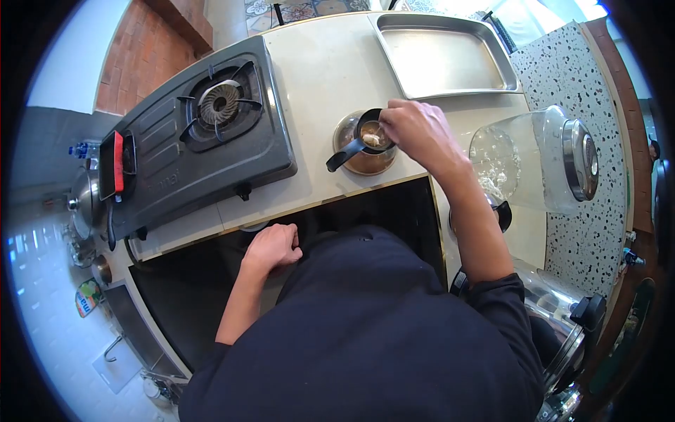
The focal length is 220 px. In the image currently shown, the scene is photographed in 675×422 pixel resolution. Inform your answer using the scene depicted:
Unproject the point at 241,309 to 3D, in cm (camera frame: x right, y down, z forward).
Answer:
(-18.8, 17.5, 34.9)

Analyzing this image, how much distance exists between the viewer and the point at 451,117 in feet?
1.743

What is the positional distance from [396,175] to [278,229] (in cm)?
33.6

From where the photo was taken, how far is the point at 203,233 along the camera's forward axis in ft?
1.789

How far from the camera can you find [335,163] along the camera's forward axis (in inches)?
15.21

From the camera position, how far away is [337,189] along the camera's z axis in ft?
1.827

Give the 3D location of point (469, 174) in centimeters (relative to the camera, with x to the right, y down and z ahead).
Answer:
(17.5, -5.8, 25.3)

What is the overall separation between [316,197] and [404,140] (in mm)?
314

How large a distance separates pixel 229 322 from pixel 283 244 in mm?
196

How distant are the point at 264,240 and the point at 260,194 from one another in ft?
0.630

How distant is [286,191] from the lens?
553 millimetres

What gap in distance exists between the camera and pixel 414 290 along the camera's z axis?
28.0 cm

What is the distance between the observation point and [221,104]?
411mm

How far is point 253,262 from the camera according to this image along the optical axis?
14.47 inches

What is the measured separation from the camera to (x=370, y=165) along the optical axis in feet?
1.664

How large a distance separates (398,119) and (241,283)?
387mm

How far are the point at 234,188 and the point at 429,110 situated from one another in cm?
42.8

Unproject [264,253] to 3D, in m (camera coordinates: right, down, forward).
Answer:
(-0.140, 0.068, 0.377)
